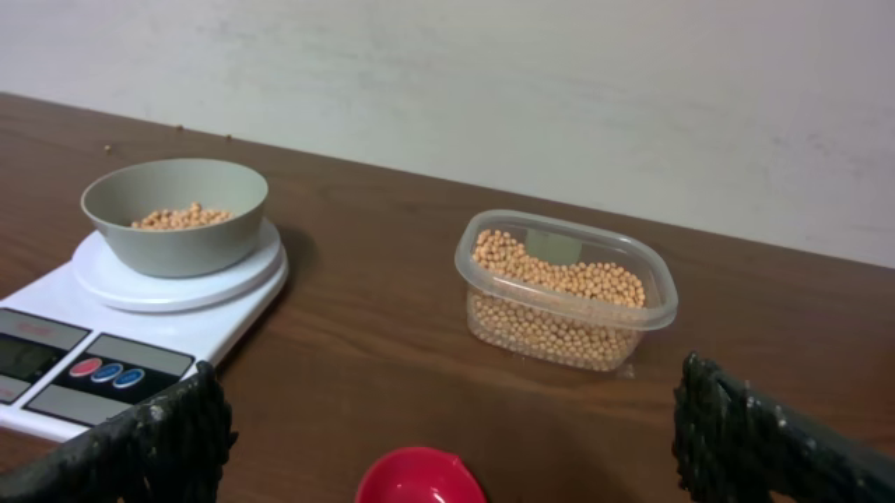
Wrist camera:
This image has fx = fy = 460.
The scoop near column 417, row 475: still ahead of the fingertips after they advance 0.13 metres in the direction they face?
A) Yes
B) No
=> B) No
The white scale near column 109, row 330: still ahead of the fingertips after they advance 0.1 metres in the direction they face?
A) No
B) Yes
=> B) Yes
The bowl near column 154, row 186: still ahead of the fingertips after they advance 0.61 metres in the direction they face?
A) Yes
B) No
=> B) No
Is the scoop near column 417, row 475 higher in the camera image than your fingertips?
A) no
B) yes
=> A) no
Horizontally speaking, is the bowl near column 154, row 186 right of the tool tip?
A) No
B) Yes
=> A) No
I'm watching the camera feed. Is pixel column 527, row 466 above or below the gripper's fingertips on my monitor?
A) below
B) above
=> A) below
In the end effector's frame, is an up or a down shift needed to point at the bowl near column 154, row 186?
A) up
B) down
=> B) down
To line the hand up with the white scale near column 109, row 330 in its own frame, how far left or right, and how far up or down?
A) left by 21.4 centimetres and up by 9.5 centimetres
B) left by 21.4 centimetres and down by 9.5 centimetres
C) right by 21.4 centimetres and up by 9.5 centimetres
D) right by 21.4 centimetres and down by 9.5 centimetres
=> B) left by 21.4 centimetres and down by 9.5 centimetres
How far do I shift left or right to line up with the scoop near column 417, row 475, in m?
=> Left by 0.014 metres.
